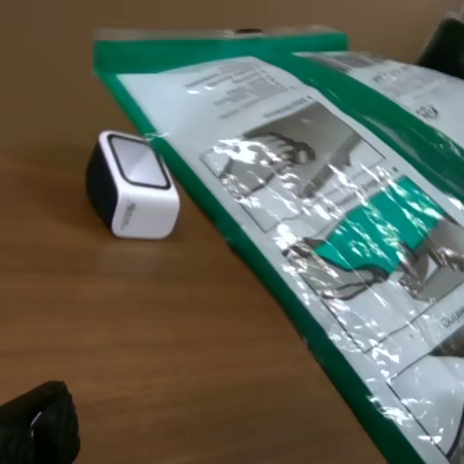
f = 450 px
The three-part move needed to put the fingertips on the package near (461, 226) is 49 millimeters to the right, 21 millimeters up and 46 millimeters forward.
